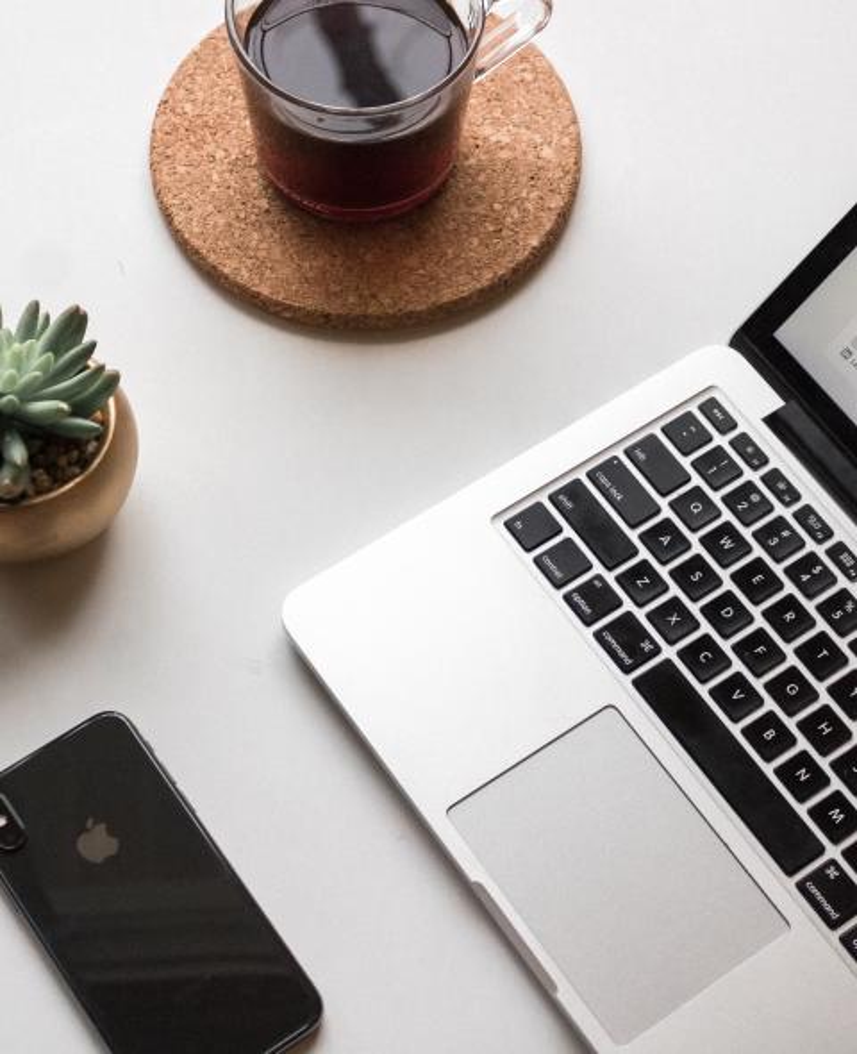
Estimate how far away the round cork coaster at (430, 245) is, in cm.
80.2
